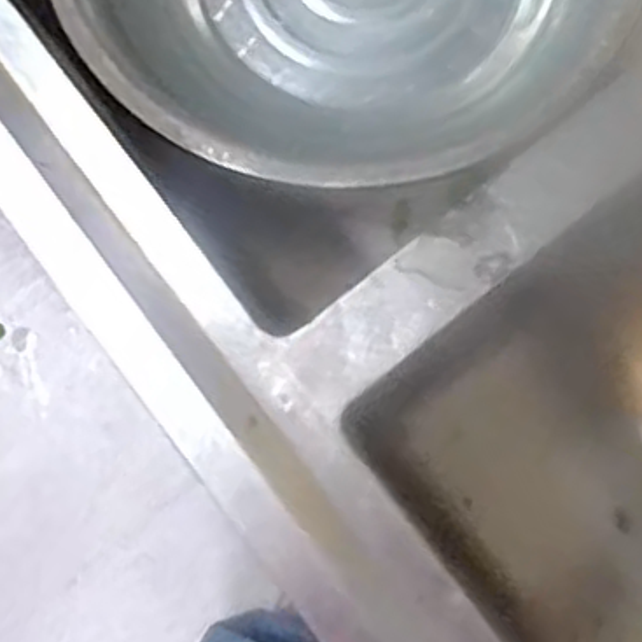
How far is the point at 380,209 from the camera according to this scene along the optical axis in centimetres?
89.4

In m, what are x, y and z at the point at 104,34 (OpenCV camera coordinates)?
(-0.165, -0.219, 0.808)

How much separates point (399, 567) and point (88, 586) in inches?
32.67

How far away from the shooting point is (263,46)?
89.4 cm

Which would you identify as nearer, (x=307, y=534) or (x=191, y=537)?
(x=307, y=534)

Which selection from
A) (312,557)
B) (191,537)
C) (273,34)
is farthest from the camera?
(191,537)

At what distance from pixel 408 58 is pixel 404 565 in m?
0.450

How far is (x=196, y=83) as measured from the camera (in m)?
0.841

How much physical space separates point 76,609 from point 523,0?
0.919m

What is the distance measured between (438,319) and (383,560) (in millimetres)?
143

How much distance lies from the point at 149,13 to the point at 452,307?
0.388m

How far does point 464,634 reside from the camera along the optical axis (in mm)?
616

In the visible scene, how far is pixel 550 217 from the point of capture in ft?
2.043

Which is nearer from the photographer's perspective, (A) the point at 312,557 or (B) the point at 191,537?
(A) the point at 312,557

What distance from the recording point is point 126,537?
4.571 ft

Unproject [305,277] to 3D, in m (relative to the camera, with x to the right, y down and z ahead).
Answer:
(-0.013, -0.039, 0.924)

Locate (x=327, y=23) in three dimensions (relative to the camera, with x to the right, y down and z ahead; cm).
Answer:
(0.6, -25.9, 90.3)

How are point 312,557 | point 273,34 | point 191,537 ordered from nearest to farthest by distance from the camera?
point 312,557 < point 273,34 < point 191,537

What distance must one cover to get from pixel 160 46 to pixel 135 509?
0.730 m

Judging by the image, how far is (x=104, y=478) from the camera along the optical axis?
4.663ft

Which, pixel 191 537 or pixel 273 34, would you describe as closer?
pixel 273 34

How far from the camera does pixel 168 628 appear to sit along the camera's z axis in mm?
1342

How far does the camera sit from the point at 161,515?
139.3 centimetres
